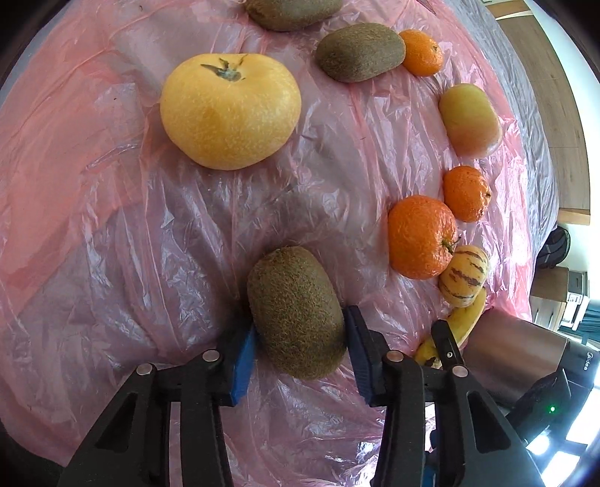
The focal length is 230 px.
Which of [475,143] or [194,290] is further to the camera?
[475,143]

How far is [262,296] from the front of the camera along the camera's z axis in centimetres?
8.8

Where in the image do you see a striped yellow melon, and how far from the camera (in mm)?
(465, 275), 142 mm

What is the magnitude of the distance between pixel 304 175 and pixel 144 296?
0.088 m

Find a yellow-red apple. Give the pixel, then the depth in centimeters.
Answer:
(470, 120), 11.8 centimeters

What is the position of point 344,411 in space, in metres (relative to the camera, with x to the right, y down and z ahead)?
(0.030, 0.108, 0.129)

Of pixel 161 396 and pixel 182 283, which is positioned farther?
pixel 182 283

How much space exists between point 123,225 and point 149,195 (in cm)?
1.6

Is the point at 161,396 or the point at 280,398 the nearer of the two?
the point at 161,396

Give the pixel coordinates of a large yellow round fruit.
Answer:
[230,111]

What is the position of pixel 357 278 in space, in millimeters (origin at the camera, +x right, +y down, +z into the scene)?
(30, 13, 120)

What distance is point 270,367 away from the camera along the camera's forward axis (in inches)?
4.20

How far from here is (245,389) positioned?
0.228ft

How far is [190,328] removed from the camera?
8.9 cm

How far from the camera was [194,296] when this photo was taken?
89 mm

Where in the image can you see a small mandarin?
(421, 52)

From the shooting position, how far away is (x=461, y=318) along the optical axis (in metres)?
0.165

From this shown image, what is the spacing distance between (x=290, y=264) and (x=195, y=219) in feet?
0.140

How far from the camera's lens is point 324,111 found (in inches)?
4.01

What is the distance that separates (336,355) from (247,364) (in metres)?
0.039

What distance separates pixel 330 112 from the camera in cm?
10.3
